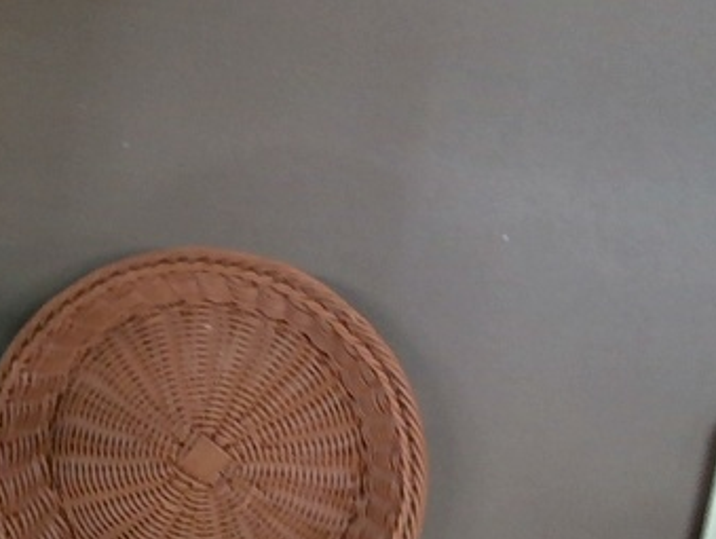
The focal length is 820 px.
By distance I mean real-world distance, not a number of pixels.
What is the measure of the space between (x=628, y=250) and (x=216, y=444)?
313 millimetres

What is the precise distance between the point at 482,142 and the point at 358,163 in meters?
0.086

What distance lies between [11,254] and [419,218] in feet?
0.924

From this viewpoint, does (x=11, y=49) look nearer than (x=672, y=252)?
Yes

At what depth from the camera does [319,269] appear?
565mm

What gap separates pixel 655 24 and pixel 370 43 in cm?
19.1

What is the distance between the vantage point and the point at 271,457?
555 mm

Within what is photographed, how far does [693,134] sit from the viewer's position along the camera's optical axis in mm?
578

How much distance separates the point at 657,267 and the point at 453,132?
0.170m

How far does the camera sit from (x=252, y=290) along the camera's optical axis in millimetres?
525

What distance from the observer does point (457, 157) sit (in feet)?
1.863

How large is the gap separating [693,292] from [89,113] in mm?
432

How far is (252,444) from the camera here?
1.815 ft

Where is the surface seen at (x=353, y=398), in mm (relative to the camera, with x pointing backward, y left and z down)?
(-550, 4, 87)

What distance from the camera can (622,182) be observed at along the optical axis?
1.892 feet

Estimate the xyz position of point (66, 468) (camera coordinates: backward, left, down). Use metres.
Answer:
(-0.552, 0.204, 0.139)

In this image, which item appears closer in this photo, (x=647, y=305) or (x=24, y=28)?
(x=24, y=28)

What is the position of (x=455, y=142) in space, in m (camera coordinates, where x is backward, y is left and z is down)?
(-0.567, -0.064, -0.085)

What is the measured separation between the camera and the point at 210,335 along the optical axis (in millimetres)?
548

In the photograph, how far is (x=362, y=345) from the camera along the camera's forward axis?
516mm
